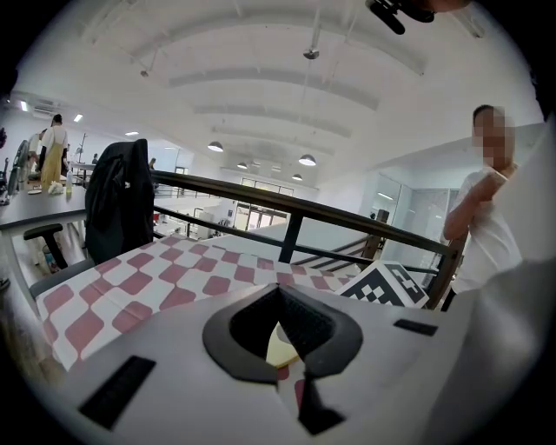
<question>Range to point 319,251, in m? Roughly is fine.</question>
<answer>0.64</answer>
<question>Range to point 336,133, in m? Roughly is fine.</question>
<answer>3.27</answer>
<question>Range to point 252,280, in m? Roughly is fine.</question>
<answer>0.39</answer>
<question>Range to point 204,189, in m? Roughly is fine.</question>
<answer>0.59</answer>
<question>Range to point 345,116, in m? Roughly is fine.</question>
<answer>2.50</answer>
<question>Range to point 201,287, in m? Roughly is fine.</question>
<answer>0.30</answer>
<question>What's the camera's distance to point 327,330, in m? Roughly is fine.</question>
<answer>0.05</answer>
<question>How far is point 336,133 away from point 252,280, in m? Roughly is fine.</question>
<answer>4.41</answer>
